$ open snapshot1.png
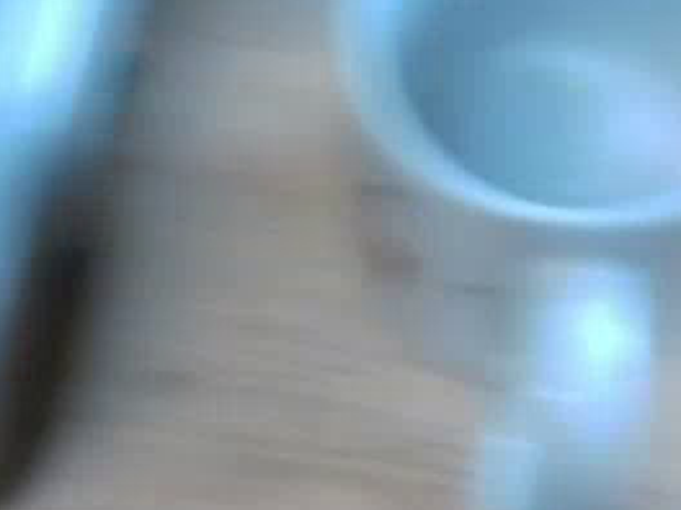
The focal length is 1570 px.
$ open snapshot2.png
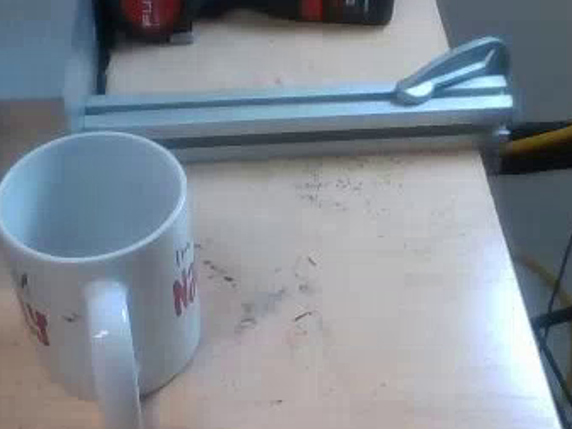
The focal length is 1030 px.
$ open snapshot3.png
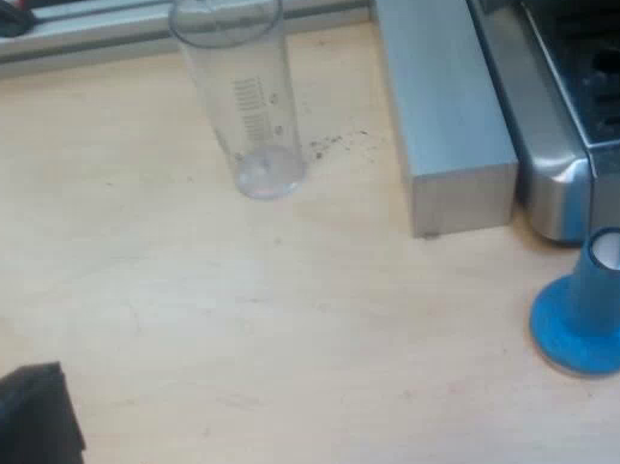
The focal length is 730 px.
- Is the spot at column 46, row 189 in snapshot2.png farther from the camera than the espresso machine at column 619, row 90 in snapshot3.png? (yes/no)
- Yes
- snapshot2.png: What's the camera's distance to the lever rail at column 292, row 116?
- 577mm
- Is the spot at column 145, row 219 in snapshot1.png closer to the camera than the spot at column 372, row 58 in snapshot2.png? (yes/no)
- Yes
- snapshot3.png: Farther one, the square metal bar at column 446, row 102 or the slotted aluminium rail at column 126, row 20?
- The slotted aluminium rail
